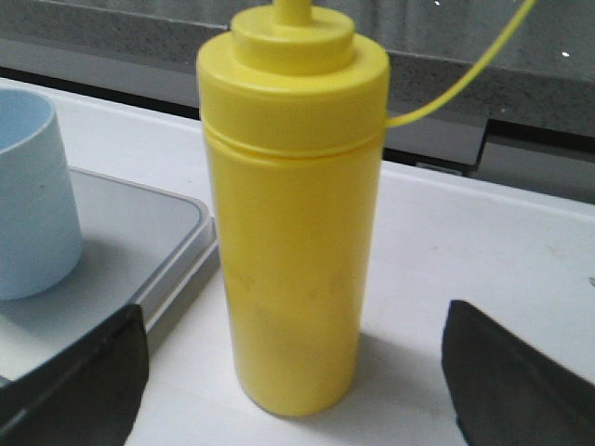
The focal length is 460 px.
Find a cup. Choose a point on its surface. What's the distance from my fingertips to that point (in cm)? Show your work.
Where the fingertips would meet: pixel (306, 338), depth ~ 11.7 cm
Cup: pixel (40, 228), depth ~ 20.8 cm
Forward = object depth - fingertip depth = 20.8 - 11.7 = 9.1 cm
Right of the fingertips ~ -11.8 cm
Down from the fingertips ~ -2.5 cm
Total distance = sqrt(forward**2 + right**2 + down**2) = sqrt(9.1**2 + (-11.8)**2 + (-2.5)**2) = 15.1 cm
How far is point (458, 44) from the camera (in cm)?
36.3
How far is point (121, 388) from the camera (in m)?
0.099
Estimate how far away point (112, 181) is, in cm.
31.1
